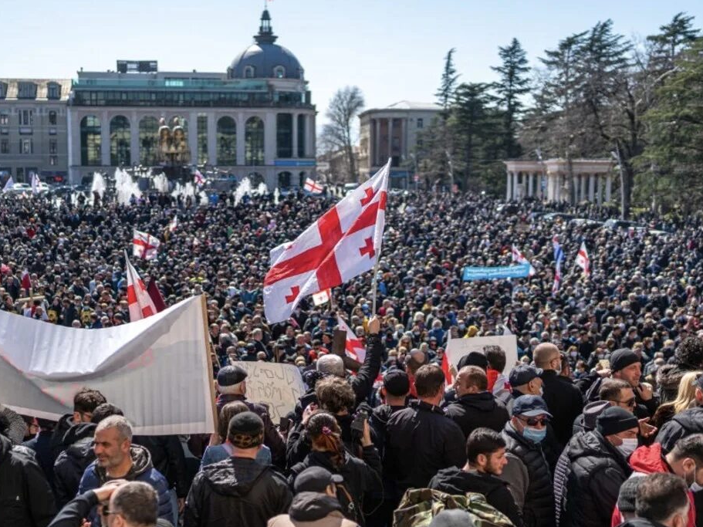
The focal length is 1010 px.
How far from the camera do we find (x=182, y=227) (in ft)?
106

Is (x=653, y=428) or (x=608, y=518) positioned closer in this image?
(x=608, y=518)

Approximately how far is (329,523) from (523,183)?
63.3m

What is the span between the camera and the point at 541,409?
513cm

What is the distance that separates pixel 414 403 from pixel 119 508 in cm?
235

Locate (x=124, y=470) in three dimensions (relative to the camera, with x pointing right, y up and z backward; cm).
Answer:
(-98, -90, -438)

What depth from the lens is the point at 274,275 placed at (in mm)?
9488

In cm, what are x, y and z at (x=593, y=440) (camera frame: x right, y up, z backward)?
(116, -85, -483)

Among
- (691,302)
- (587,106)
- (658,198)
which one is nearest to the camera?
(691,302)

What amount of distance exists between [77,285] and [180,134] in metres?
42.7

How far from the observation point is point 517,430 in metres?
5.18

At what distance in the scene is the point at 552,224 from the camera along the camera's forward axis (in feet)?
122

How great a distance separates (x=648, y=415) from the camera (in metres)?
6.24

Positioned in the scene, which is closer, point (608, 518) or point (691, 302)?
point (608, 518)

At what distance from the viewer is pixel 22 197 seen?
42110 millimetres

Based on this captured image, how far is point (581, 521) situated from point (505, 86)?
241ft

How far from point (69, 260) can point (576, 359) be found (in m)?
14.5

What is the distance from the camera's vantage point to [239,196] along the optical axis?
48852 millimetres

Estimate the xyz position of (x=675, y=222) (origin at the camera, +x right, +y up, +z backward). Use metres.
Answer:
(12.17, 1.54, -38.05)

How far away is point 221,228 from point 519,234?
31.5 ft

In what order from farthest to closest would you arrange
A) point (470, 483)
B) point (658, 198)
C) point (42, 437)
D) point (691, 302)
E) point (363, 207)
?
point (658, 198), point (691, 302), point (363, 207), point (42, 437), point (470, 483)

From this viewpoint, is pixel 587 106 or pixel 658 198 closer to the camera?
pixel 658 198

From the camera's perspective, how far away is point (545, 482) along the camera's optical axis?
504 centimetres
